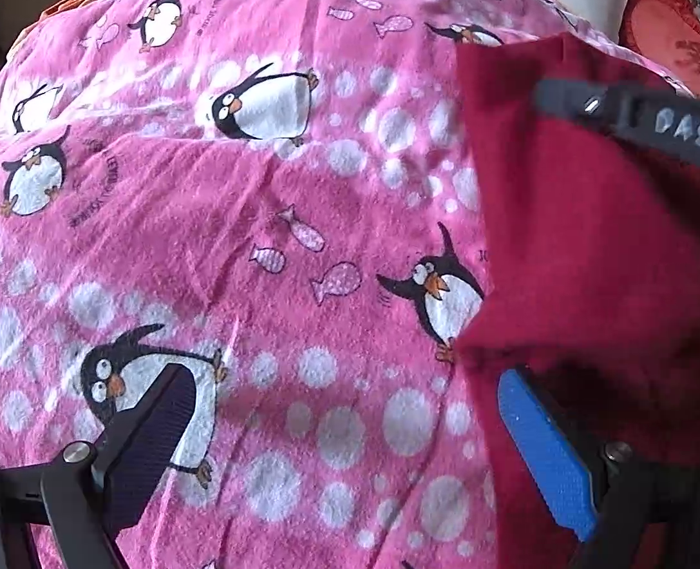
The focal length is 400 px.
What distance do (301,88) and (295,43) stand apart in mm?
26

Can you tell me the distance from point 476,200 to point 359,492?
0.436 ft

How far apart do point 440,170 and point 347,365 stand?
99mm

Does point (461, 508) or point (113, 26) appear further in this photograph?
point (113, 26)

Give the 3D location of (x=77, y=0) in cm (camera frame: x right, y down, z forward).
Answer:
(-33.8, -33.9, 30.3)

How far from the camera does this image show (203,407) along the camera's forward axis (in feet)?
0.399

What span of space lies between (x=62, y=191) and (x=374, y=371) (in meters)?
0.148

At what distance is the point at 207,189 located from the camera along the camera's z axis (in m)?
0.152

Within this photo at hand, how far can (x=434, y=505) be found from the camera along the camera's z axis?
0.123m

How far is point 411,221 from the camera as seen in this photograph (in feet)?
0.555

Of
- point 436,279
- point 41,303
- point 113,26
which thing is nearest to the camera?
point 41,303

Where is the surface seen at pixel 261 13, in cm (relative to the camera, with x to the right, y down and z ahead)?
(-4.7, -14.1, 16.9)

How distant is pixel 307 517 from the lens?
11.6 cm

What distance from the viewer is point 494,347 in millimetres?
141

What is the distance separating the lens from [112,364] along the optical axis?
117mm

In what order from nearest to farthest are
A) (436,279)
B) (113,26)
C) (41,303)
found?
(41,303), (436,279), (113,26)

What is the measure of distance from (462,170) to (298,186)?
77mm

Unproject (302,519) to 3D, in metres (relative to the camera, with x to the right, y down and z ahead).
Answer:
(-0.015, 0.079, 0.115)

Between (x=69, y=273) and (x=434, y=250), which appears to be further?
(x=434, y=250)

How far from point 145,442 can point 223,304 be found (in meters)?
0.065

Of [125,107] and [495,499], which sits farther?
[125,107]

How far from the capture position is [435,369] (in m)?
0.146

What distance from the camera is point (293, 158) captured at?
163mm
